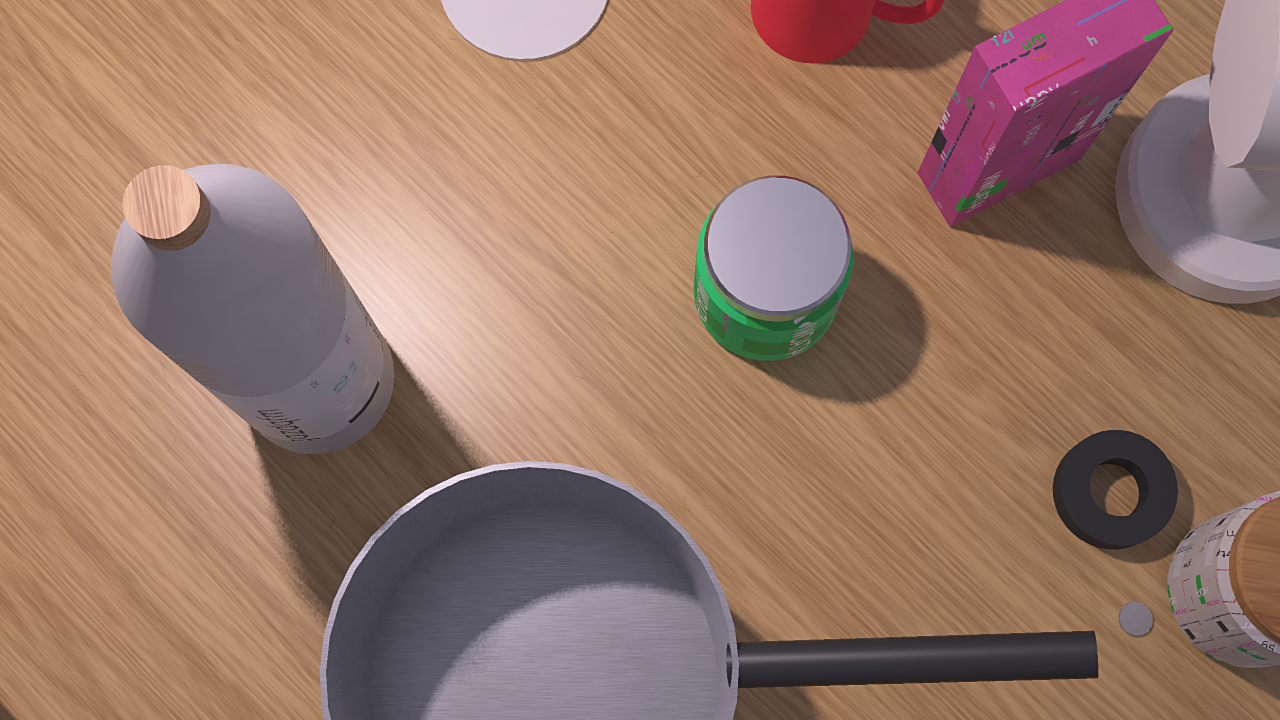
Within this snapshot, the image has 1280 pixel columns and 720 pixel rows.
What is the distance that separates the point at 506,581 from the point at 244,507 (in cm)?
15.3

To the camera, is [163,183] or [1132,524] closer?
[163,183]

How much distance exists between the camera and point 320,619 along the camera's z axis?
3.028 ft

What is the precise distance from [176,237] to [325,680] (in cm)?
25.3

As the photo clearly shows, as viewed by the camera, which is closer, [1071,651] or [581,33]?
[1071,651]

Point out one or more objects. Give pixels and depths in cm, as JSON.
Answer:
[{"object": "coin", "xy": [1135, 618], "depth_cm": 91.8}, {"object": "bottle", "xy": [250, 304], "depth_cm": 70.3}]

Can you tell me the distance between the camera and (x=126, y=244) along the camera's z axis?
2.294 ft

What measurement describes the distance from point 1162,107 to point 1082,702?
335 mm

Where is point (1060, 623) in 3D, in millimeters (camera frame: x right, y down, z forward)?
(230, 144, 920)

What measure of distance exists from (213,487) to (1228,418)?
1.869ft

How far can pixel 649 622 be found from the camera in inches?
36.12

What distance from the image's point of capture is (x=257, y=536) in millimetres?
934

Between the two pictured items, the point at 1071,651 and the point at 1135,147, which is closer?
the point at 1071,651

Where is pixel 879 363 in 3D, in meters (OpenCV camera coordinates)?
(0.136, 0.002, 0.954)

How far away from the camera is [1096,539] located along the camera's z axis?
0.912 m

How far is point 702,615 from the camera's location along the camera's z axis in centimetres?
91.8

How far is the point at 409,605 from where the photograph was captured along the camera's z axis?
92.0 centimetres

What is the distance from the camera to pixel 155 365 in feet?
3.138
